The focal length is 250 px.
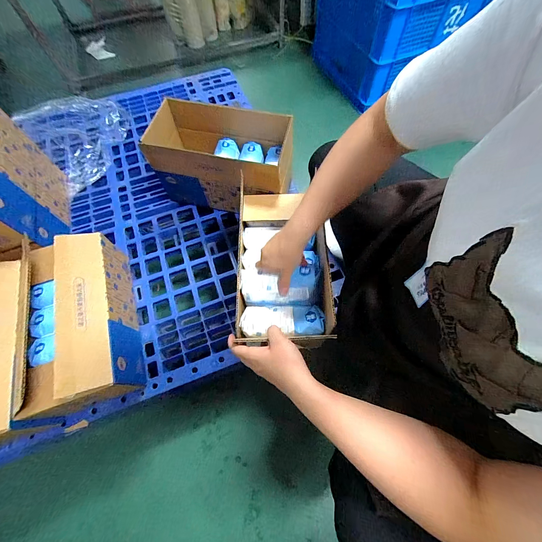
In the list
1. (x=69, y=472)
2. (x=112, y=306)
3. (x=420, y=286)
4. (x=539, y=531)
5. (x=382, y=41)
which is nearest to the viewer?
(x=539, y=531)

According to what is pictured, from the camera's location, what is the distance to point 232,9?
1279mm

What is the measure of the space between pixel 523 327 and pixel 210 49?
1623 millimetres

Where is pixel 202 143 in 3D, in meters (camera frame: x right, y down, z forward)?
(-0.194, -0.360, 0.717)

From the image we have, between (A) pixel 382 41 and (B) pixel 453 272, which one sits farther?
(A) pixel 382 41

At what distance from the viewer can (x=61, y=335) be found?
440 mm

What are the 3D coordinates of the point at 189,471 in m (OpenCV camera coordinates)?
(-0.189, 0.464, 0.588)

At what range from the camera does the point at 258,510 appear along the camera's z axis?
55.5 cm

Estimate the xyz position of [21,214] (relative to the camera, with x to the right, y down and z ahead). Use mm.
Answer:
(-538, -121, 547)

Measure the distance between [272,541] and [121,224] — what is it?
0.83 meters

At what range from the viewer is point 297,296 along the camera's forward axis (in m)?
0.48

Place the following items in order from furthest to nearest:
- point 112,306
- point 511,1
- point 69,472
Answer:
point 69,472 → point 112,306 → point 511,1

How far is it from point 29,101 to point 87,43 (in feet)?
1.81

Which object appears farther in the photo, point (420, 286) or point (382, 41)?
point (382, 41)

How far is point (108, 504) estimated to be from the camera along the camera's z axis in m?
0.56

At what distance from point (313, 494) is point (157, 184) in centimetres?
88.6

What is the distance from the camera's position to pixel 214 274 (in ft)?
2.09

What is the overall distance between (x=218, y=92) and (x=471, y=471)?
116.0 cm

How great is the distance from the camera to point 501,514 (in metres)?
0.21

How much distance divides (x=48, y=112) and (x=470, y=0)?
147.3cm

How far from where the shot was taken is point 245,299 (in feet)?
1.68

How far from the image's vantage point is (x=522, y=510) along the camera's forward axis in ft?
0.67
